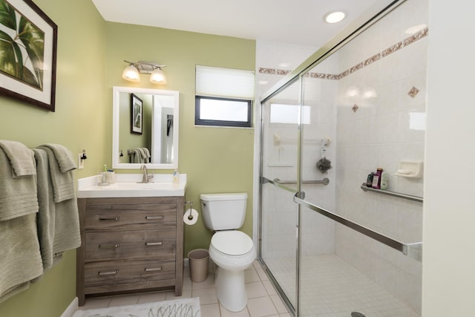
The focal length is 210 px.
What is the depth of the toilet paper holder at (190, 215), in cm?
191.1
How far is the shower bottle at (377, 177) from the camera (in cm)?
146.3
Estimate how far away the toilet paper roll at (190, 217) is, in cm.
190.4
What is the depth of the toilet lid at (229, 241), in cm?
171.9
